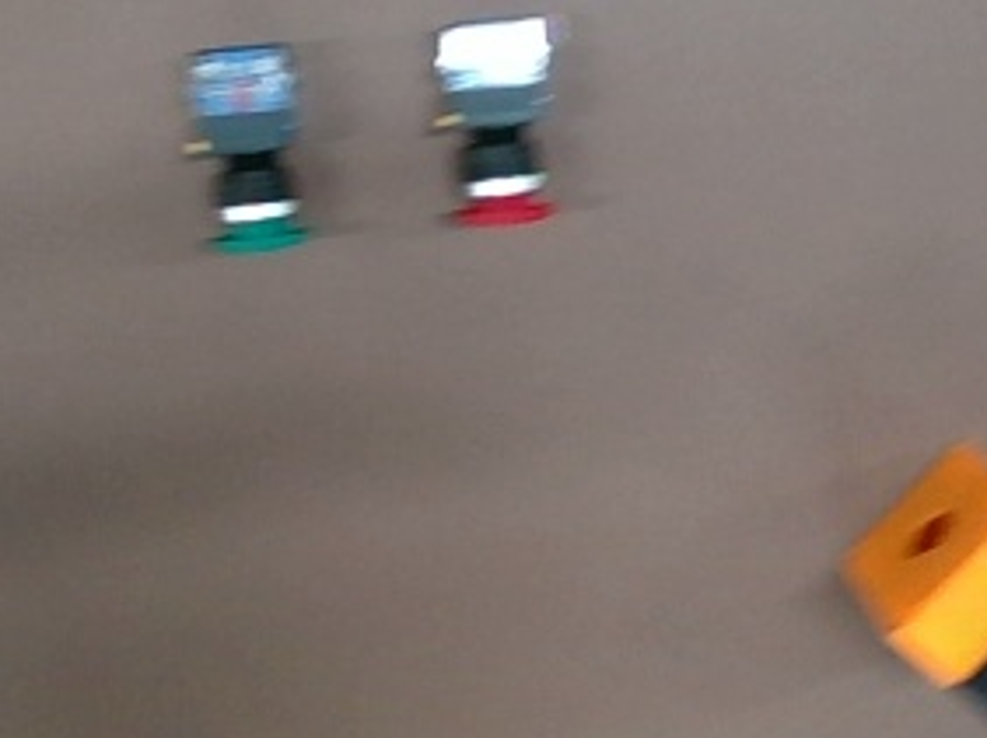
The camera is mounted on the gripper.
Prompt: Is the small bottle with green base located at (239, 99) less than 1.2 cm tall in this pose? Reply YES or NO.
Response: NO

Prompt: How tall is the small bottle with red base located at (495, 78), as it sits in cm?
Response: Approx. 2.6 cm

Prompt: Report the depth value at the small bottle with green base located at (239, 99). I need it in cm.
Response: Approx. 50.9 cm

